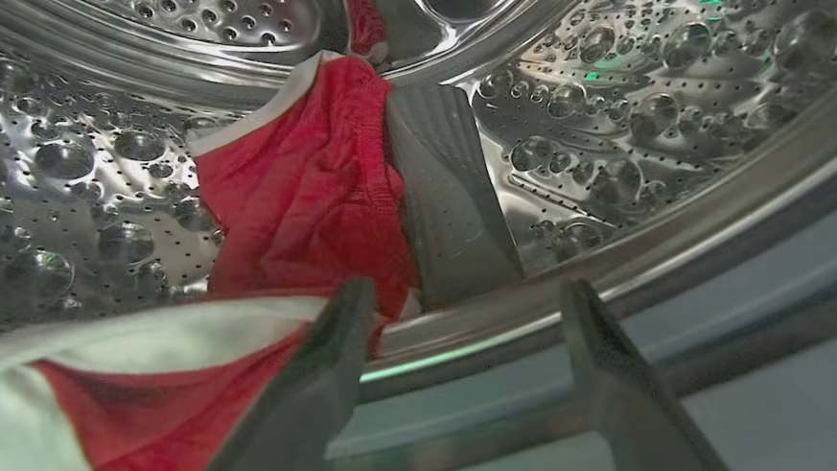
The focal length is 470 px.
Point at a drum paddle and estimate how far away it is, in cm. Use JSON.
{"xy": [447, 193], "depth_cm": 27.6}
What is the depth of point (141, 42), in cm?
28.9
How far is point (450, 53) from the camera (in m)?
0.344
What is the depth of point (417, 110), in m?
0.311
